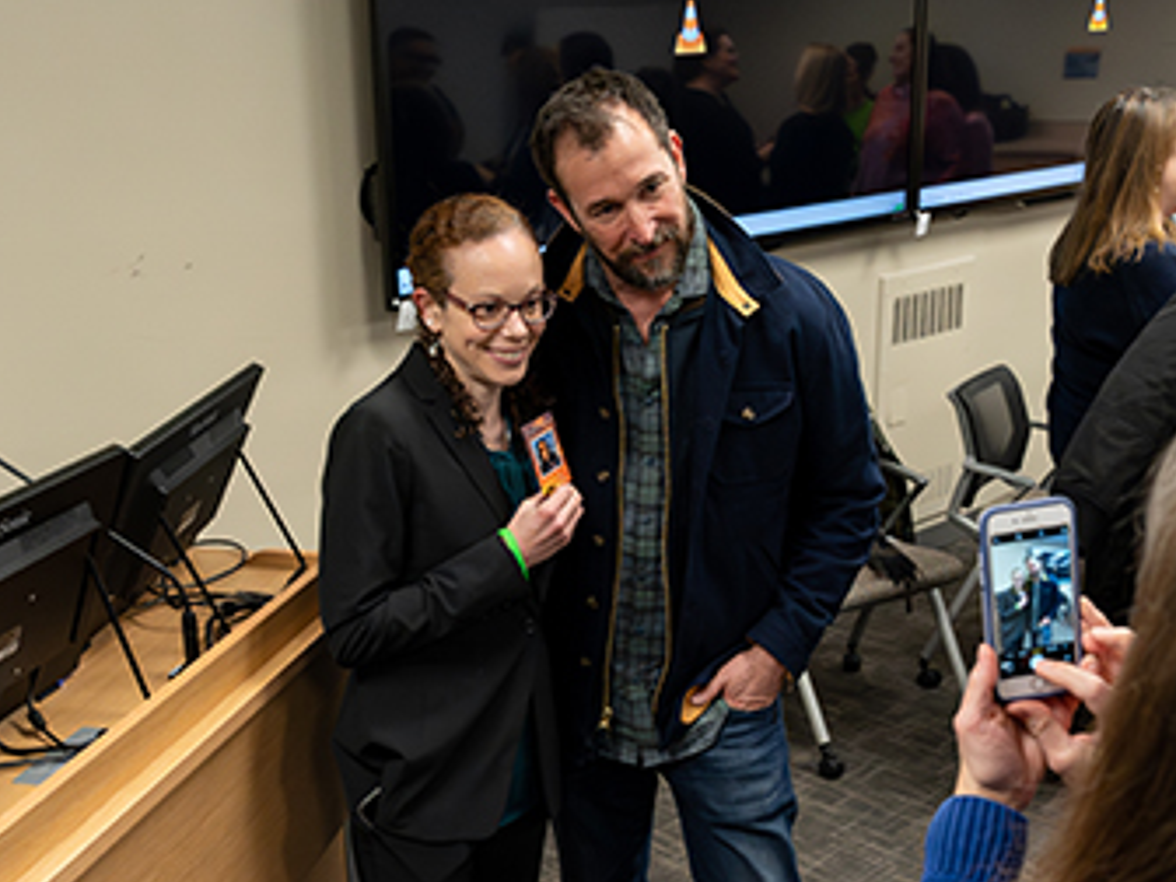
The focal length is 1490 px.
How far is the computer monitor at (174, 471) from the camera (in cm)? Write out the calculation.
Edges: (218, 386), (127, 608)
Real size ≈ 33.6 cm
Size in pixels = sqrt((218 - 127)^2 + (608 - 386)^2) = 240 px
Distance from the camera = focal length * real size / size in pixels = 1490 * 33.6 / 240 = 208.6 cm
